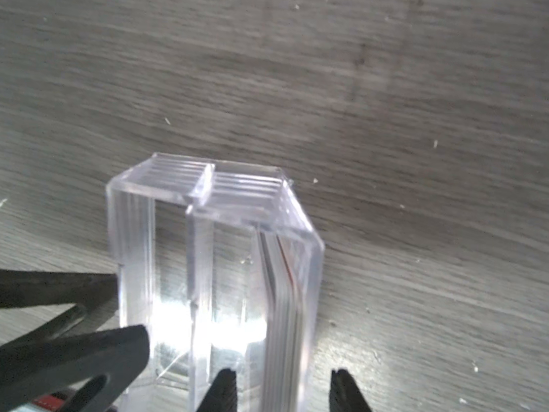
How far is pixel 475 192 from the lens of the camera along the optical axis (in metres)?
0.11

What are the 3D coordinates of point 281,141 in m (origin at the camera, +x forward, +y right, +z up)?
(0.128, 0.003, 0.024)

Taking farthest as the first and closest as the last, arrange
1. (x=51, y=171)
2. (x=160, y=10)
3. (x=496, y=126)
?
(x=51, y=171), (x=160, y=10), (x=496, y=126)

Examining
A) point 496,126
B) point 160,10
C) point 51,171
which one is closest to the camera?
point 496,126

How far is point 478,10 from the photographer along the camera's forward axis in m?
0.10

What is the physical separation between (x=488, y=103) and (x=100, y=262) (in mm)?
175

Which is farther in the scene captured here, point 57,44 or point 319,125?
point 57,44

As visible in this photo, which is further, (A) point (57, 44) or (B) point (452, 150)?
(A) point (57, 44)

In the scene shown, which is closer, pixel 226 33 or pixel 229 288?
pixel 226 33

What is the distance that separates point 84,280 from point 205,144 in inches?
2.64

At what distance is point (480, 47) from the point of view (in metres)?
0.10

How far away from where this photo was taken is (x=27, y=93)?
15.6 centimetres

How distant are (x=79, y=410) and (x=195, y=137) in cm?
9.4

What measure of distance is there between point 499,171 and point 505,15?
0.152 ft

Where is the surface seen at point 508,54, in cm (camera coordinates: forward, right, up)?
(10.2, 7.5, 4.5)

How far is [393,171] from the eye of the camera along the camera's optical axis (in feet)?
0.39

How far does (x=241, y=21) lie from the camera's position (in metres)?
0.12

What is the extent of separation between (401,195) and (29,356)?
120 mm

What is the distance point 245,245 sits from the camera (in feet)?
0.46

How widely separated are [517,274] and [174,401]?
0.532 ft

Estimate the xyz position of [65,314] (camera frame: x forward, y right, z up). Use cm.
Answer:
(13.0, -7.9, -3.8)

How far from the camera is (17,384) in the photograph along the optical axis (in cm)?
8.4

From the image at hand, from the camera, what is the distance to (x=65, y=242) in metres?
0.17
